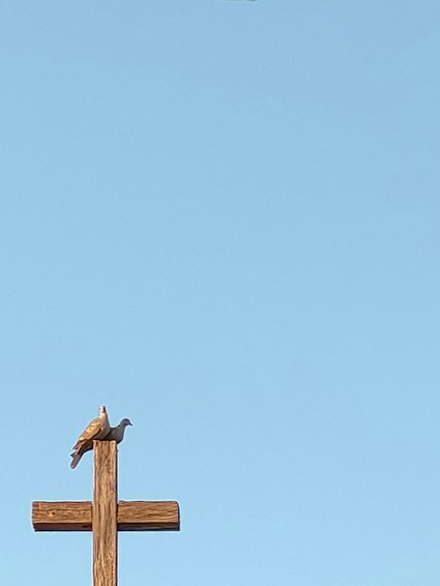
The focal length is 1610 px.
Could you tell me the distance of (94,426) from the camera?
270 inches

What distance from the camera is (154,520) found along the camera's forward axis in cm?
672

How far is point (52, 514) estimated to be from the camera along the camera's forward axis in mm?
6691

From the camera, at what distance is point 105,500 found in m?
6.71

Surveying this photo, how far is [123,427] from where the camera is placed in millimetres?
6921

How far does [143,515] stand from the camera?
22.1ft
